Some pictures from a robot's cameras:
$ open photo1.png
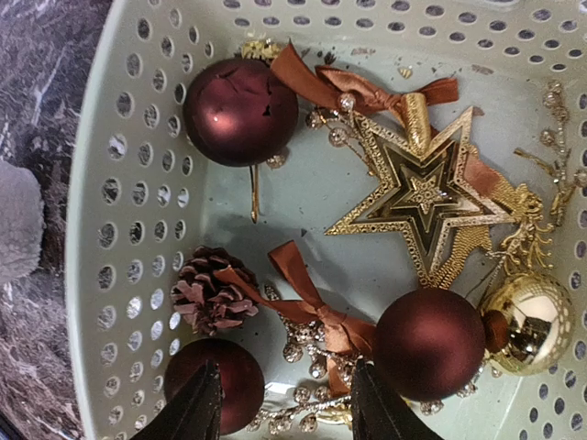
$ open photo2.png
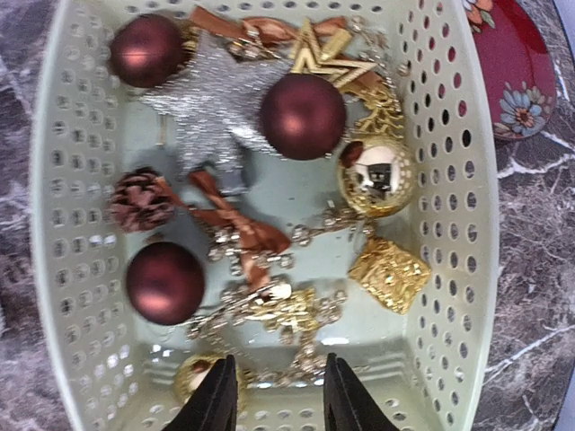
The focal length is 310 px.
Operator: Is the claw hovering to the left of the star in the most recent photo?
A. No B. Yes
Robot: A
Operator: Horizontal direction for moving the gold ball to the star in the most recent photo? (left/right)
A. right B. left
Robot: B
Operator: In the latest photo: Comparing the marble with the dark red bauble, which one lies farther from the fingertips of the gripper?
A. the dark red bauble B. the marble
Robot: B
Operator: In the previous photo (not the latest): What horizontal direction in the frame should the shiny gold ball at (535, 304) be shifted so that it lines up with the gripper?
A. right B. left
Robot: B
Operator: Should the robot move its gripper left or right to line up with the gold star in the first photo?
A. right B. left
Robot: A
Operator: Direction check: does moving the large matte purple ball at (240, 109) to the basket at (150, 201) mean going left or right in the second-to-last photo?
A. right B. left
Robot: B
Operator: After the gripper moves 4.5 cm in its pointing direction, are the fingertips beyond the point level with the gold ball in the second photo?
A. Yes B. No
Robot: B
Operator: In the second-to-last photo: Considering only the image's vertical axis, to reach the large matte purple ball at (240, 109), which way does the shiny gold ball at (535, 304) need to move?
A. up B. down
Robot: A
